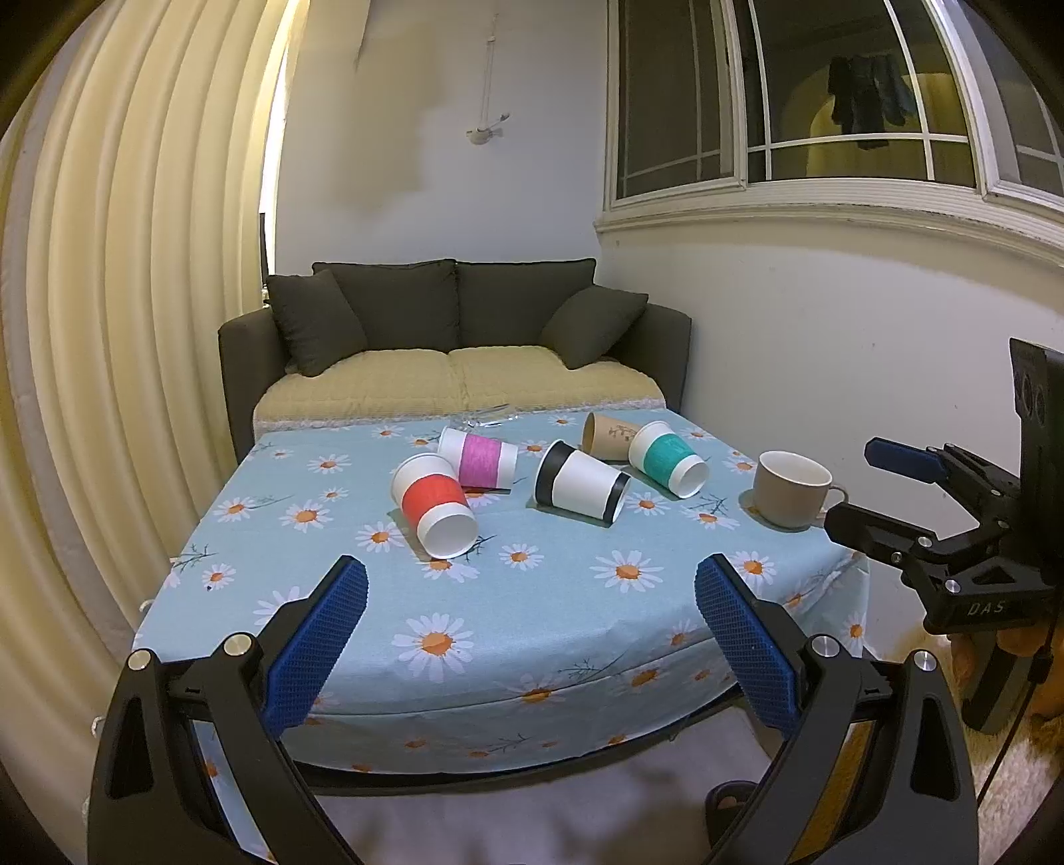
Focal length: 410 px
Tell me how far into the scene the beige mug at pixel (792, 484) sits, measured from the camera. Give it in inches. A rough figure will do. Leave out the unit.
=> 15
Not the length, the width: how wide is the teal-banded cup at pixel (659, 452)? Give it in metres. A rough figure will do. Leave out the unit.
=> 0.06
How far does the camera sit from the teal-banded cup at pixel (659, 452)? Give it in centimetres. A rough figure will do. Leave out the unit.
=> 50
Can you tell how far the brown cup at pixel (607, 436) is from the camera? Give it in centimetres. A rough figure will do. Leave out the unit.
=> 55
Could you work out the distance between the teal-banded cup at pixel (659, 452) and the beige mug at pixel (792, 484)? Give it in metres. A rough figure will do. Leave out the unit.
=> 0.17
